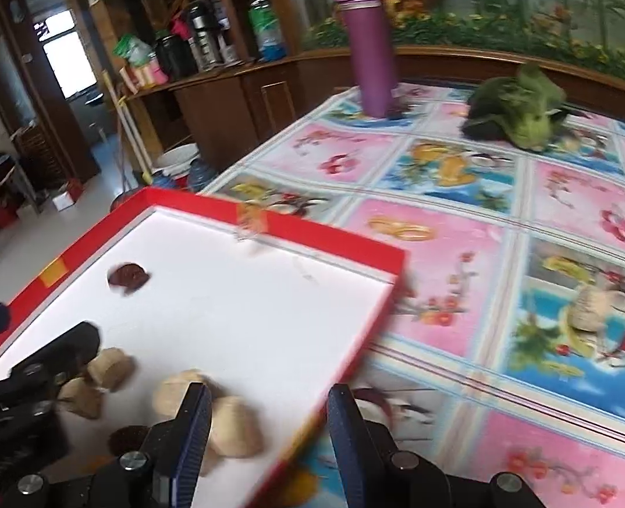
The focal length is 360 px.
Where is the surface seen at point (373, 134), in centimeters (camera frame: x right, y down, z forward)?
(7.8, -15.0, 42.6)

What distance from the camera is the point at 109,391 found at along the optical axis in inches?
6.99

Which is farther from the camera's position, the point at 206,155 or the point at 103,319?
the point at 206,155

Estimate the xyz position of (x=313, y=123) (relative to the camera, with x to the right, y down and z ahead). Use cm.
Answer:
(0.5, -17.7, 46.3)

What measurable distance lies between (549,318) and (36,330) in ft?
1.24

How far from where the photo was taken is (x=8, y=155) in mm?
2480

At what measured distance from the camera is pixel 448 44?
40.72 inches

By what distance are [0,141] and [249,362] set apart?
5.09 m

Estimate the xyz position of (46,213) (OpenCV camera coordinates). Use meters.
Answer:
(-2.457, -0.470, 2.683)

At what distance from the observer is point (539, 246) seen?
0.23m

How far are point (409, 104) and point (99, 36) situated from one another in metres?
1.93

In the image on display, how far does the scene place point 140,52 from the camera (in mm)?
1463

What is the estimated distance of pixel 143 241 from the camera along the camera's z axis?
0.29m

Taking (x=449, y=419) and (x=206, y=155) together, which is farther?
(x=206, y=155)

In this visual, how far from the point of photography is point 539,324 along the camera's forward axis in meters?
0.18

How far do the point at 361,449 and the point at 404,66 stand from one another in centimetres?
130.2

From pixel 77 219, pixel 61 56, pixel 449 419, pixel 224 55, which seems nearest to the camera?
pixel 449 419

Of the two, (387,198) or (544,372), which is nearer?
(544,372)

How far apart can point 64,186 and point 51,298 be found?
3.25m

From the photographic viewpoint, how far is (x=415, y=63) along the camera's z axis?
43.10 inches

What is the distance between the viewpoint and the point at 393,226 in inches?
10.68

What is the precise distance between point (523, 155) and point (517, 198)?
10.3 cm

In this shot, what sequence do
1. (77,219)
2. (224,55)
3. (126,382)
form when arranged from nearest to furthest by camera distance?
(126,382) → (224,55) → (77,219)
